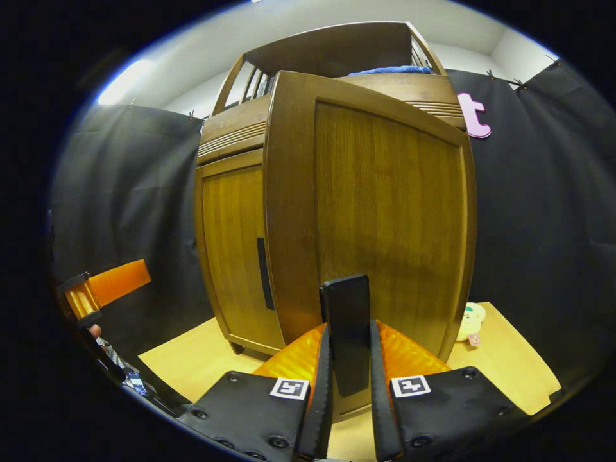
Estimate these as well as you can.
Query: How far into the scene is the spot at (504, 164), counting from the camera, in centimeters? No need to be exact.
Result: 55 centimeters.
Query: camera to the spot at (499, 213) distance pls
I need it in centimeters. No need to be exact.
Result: 59 centimeters.
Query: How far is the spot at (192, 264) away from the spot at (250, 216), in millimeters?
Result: 1022 millimeters.
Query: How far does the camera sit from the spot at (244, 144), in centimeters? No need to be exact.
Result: 37 centimeters.
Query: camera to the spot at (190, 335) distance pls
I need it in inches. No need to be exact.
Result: 23 inches.
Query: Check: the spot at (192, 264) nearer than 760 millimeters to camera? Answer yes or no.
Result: No.
